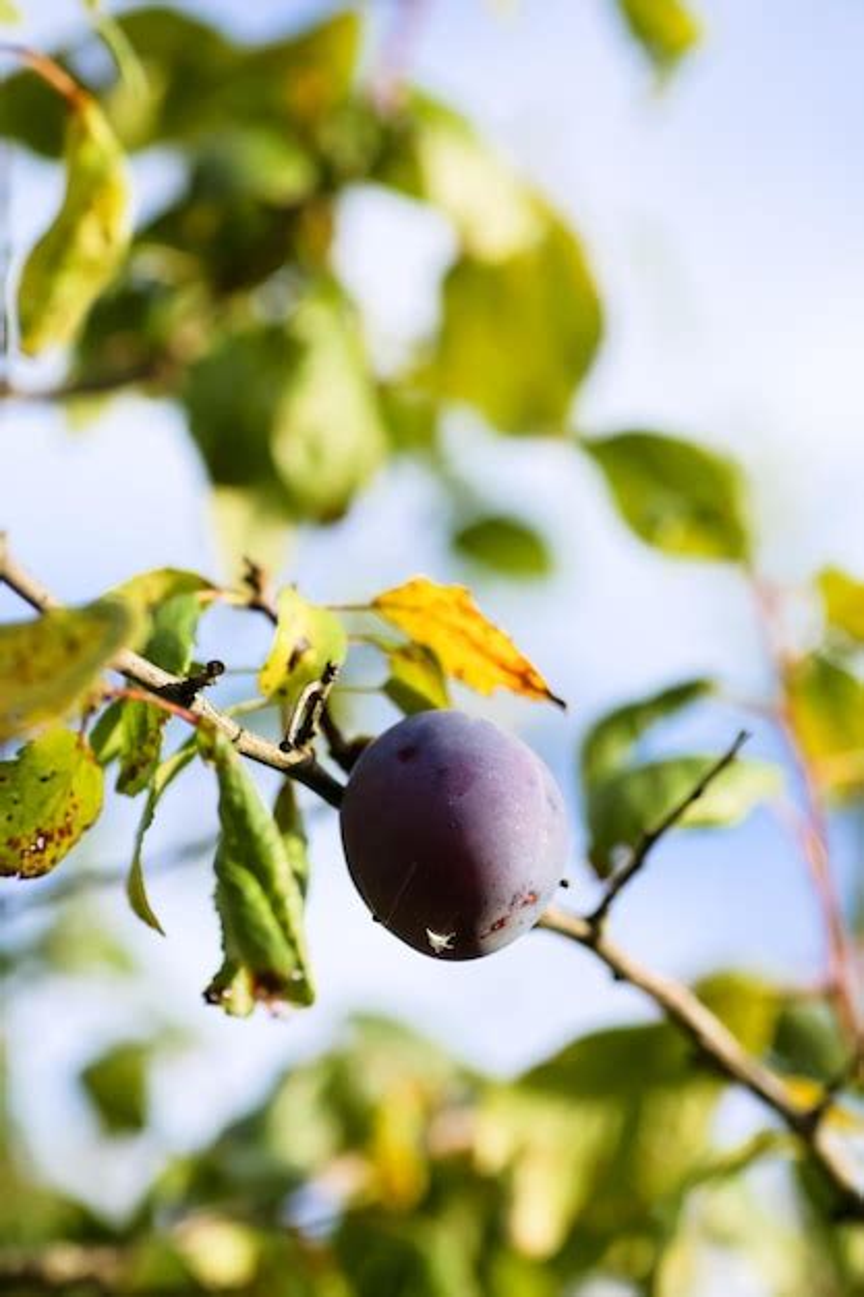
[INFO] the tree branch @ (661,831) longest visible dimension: 45 mm.
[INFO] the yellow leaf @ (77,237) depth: 518 mm.
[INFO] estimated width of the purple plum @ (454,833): 41 mm.
